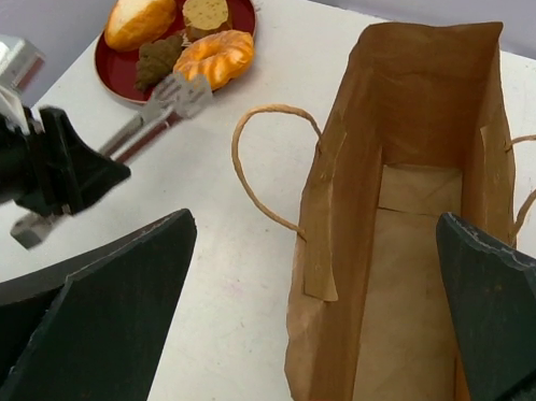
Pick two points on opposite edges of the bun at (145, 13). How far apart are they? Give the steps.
Real span ≈ 14.0 cm
Opposite edges: (104, 33), (174, 0)
Span in the image = sqrt((174 - 104)^2 + (33 - 0)^2) = 77 px
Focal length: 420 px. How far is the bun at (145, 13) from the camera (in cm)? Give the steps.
Depth = focal length * real span / span in the image = 420 * 14.0 / 77 = 76.4 cm
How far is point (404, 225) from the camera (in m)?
0.558
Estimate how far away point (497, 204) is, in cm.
30.6
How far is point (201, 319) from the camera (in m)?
0.536
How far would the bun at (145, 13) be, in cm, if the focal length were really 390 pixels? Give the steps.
Depth = focal length * real span / span in the image = 390 * 14.0 / 77 = 70.9 cm
